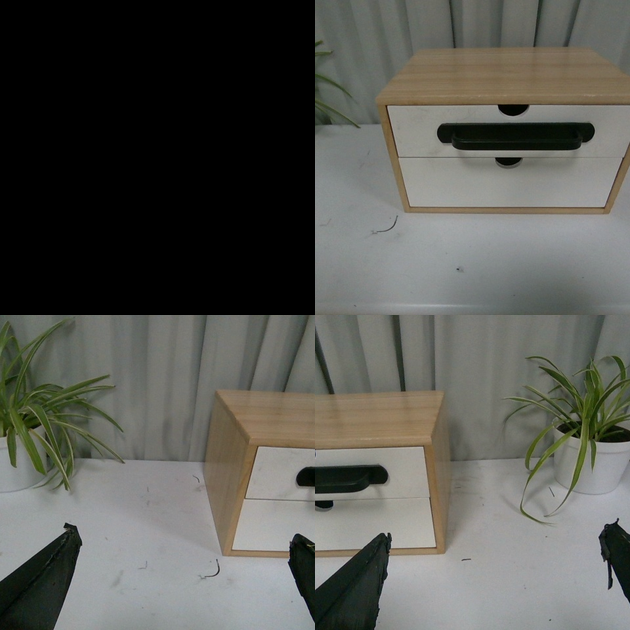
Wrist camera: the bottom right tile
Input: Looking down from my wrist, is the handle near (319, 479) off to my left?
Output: yes
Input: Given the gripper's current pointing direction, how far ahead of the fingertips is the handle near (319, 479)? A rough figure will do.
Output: roughly 21 cm
